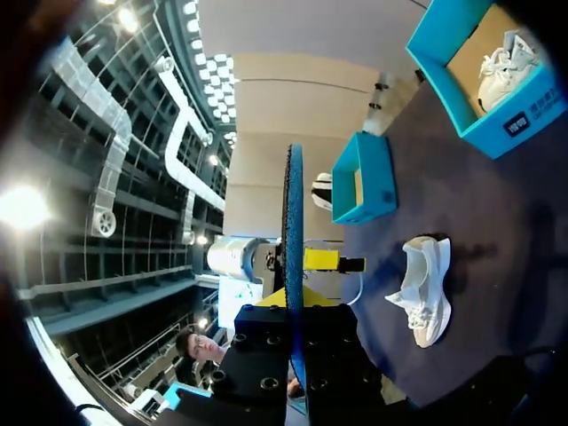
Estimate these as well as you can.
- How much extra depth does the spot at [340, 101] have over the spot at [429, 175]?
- 1.60 metres
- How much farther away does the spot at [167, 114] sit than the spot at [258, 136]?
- 1.55 metres
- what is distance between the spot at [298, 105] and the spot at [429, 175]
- 2.13 metres
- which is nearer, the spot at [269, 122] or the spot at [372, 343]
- the spot at [372, 343]
